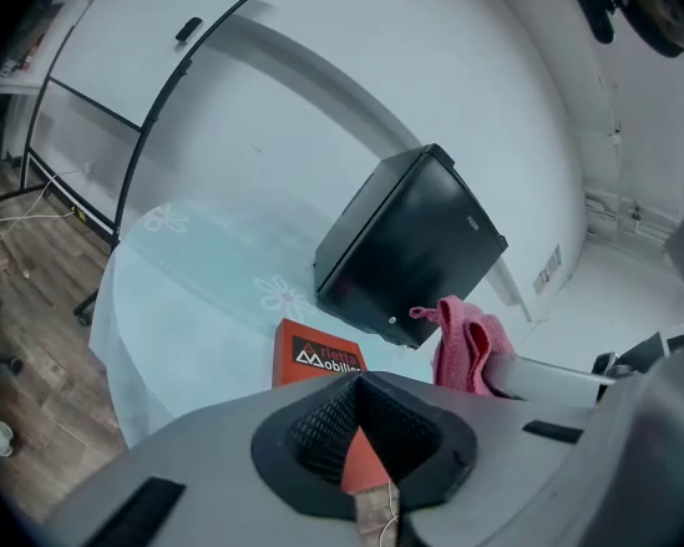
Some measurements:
Check whether the distance from the camera to pixel <270, 167> exceeds 200 cm. no
Need to know the nearer one: pixel <501, 359> or pixel <275, 338>. pixel <501, 359>
Which is nearer to us in this shot, pixel <497, 180> or pixel <211, 127>? It looks like pixel <211, 127> is nearer.
Distance from pixel <275, 338> to pixel <497, 180> (cm)? About 136 cm.
What is the distance between the camera and pixel <385, 193> (cm)? Estimated at 41 cm.
